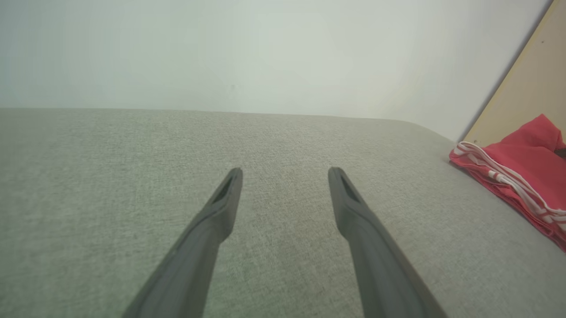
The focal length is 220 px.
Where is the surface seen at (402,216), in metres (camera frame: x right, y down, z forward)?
(0.101, 0.042, 0.181)

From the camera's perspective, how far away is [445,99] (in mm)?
863

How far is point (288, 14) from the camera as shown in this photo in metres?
0.426

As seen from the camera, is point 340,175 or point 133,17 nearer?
point 340,175

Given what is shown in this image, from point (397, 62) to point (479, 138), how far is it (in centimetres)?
85.8

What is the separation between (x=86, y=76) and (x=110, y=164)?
30.9 centimetres

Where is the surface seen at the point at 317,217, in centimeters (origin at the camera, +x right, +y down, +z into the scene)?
(2.4, 3.6, 15.3)

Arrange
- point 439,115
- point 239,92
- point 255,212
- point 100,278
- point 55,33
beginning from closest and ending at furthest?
point 100,278 → point 255,212 → point 55,33 → point 239,92 → point 439,115

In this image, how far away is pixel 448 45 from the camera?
697 millimetres

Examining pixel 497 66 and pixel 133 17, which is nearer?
pixel 133 17

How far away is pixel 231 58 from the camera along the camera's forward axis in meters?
0.421

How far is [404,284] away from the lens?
2.25 inches

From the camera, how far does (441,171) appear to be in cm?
29.1

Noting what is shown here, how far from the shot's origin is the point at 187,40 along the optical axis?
0.371 meters

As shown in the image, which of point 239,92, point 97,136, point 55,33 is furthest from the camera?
point 239,92

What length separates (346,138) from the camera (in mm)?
303

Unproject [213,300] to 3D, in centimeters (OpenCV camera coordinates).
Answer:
(-3.2, 6.0, 9.4)

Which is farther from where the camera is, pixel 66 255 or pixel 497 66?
pixel 497 66

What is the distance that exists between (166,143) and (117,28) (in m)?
0.286

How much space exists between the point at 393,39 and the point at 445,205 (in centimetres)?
55.5

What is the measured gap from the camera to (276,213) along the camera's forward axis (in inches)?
5.75

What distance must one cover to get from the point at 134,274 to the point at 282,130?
0.717 feet

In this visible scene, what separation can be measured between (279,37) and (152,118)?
0.332 m
